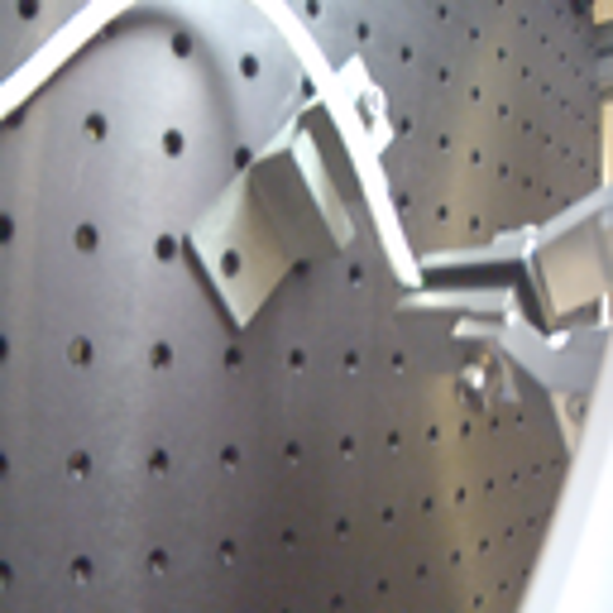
point <404, 64> camera range (cm):
20.5
Euclidean distance point <328, 519> to point <102, 275> (cm):
10.8
depth of point <93, 481> (cm):
13.6
point <102, 275>/point <332, 481> closer to camera:
point <102, 275>
